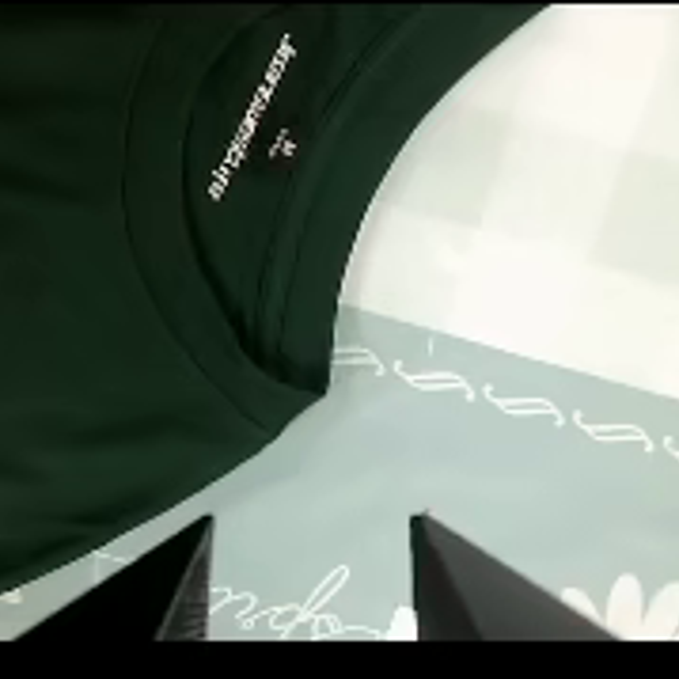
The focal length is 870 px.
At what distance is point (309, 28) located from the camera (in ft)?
0.943

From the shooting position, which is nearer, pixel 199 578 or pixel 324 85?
pixel 199 578

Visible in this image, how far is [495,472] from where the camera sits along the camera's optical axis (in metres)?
0.358

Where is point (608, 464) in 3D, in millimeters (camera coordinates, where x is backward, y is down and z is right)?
(-352, 50, 108)

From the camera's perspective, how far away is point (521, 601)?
0.477 ft

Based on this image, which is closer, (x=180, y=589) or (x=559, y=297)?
(x=180, y=589)

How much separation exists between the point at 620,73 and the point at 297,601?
24.5cm

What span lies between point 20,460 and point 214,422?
7.7cm

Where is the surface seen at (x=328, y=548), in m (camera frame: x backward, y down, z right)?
(-0.367, 0.089, -0.005)

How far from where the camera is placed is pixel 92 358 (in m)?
0.315

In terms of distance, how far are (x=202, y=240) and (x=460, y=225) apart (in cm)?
9.6

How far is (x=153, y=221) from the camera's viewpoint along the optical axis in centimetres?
30.5

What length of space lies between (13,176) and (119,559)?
0.170 metres

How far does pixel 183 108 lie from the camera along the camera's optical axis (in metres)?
0.297

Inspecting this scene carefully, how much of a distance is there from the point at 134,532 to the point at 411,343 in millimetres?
145

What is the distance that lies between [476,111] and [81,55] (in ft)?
0.456

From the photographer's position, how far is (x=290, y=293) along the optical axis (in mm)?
307

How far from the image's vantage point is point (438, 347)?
0.345 m

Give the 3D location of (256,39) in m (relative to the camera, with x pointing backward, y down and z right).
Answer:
(-0.289, -0.099, -0.028)

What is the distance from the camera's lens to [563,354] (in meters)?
0.341
